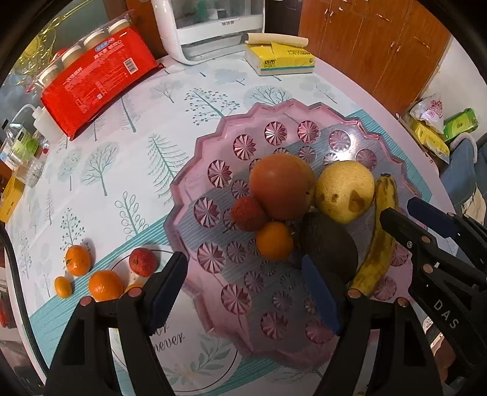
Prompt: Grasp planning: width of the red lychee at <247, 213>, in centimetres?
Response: approximately 2.9 centimetres

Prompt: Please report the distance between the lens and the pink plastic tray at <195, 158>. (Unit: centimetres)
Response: approximately 17.1 centimetres

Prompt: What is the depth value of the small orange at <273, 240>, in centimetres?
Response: approximately 17.0 centimetres

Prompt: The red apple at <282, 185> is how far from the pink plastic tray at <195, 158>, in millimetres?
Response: approximately 85 millimetres

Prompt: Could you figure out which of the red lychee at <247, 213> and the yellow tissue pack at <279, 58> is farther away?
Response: the yellow tissue pack

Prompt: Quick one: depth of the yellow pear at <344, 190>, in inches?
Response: approximately 6.4 inches

